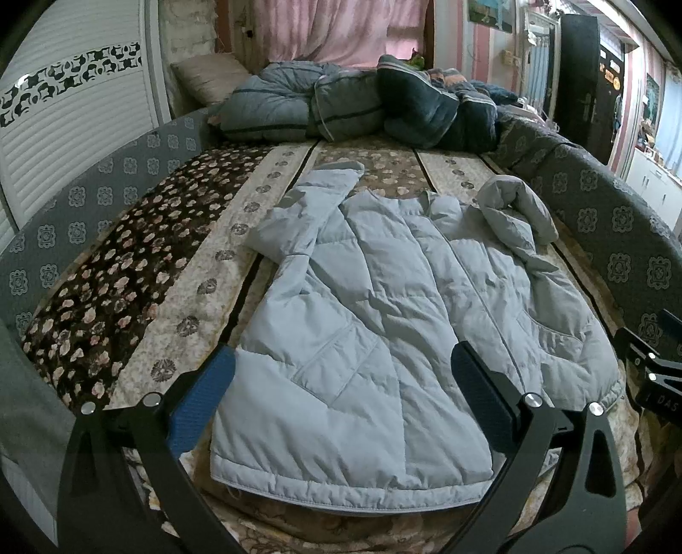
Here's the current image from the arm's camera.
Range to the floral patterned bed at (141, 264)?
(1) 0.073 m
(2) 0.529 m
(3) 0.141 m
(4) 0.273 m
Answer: 2
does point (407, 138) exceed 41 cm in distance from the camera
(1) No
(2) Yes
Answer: 2
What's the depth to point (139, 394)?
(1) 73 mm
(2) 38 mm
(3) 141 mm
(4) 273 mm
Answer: 4
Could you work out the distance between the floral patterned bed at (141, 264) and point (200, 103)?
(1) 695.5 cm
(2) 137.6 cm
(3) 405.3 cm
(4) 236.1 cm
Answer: 2
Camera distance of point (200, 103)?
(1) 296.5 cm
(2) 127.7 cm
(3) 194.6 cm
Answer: 2
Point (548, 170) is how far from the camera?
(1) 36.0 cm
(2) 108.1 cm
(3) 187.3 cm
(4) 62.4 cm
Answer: 4
